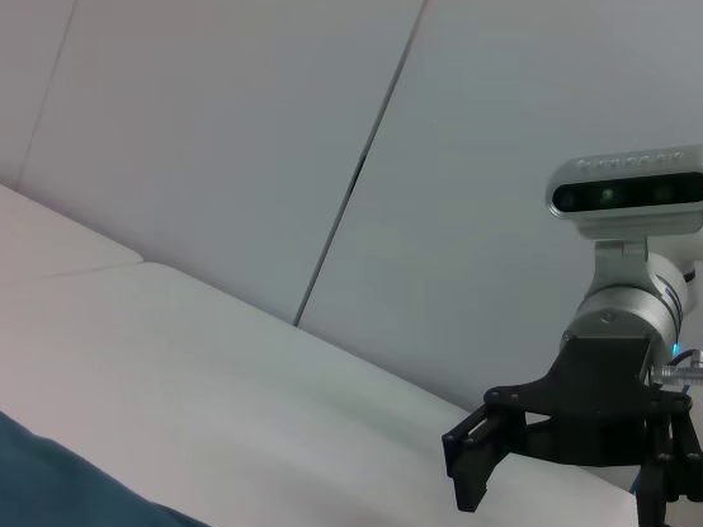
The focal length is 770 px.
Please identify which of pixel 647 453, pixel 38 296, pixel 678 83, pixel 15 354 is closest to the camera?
pixel 647 453

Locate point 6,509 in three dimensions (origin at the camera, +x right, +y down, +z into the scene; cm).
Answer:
(-16.6, 11.9, 37.5)

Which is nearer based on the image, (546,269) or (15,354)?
(15,354)

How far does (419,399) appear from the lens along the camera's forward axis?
31.17 inches

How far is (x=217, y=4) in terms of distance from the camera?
84.8cm

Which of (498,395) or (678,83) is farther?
(678,83)

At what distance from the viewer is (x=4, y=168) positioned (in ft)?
3.068

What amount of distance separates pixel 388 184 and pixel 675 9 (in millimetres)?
321

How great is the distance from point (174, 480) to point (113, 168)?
52.6 cm

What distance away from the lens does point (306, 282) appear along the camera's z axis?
85.9 cm

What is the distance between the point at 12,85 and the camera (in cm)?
91.9

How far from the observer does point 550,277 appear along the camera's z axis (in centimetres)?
79.5

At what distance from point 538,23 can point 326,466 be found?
484 mm

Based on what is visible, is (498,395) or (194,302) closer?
(498,395)

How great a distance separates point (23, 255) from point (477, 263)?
0.448m

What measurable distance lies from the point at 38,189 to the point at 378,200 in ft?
1.360

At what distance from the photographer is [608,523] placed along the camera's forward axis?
2.206ft

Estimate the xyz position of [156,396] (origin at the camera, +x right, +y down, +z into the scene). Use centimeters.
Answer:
(-14.1, 9.7, 56.1)

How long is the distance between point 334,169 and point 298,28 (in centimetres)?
15.4

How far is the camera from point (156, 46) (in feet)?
2.856

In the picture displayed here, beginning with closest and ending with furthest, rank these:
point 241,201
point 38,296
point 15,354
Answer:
point 15,354 → point 38,296 → point 241,201

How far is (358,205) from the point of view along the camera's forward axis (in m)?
0.835

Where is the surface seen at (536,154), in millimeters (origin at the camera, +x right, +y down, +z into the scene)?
(187, -111, 785)
